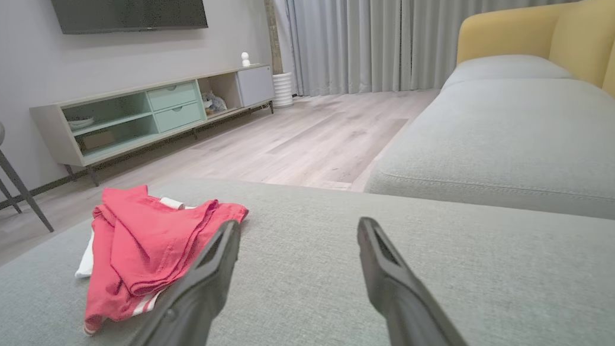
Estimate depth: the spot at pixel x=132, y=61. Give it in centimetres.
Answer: 221.1 cm, roughly.
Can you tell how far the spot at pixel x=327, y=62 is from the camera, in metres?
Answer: About 3.860 m.
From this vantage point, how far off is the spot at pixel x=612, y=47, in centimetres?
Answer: 112.7 cm, roughly.
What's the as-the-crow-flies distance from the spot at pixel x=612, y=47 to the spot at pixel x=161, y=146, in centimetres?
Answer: Straight line: 274.4 cm.
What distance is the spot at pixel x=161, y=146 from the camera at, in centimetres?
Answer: It's about 246.1 cm away.
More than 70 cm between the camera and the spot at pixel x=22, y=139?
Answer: Yes
